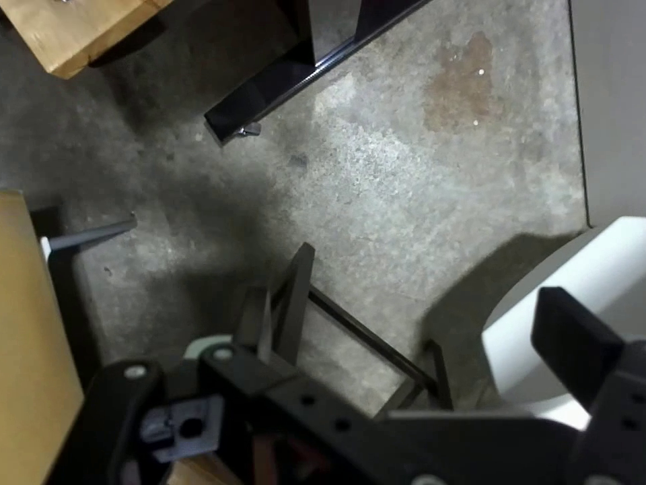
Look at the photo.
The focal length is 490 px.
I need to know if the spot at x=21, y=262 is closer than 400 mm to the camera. Nope.
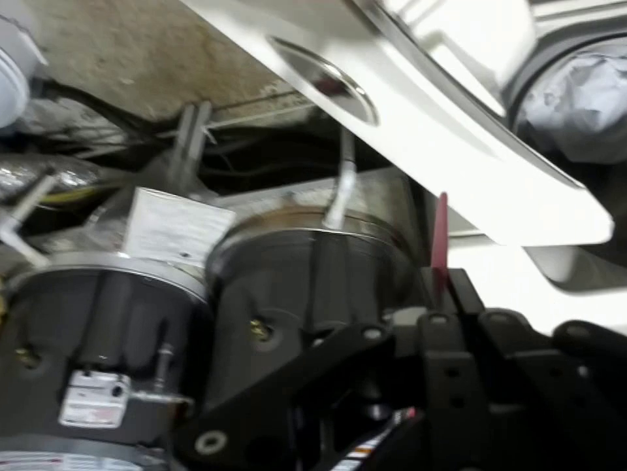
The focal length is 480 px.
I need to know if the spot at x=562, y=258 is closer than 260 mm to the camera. Nope.
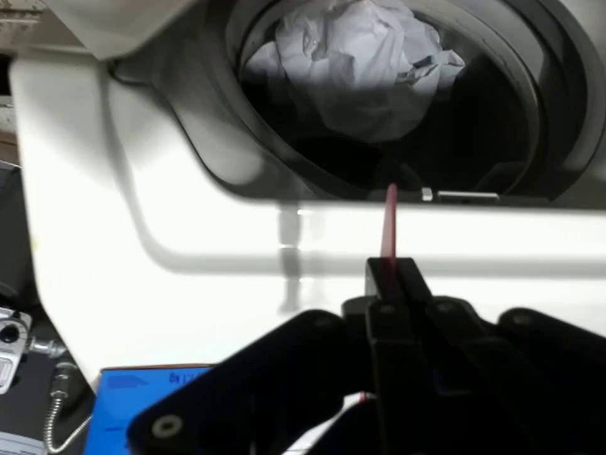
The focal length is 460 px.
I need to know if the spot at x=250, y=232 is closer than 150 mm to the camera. Nope.
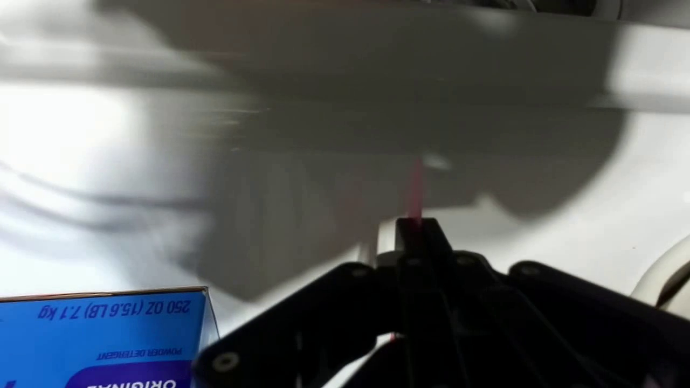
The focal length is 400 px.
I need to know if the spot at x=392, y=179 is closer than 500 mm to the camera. Yep.
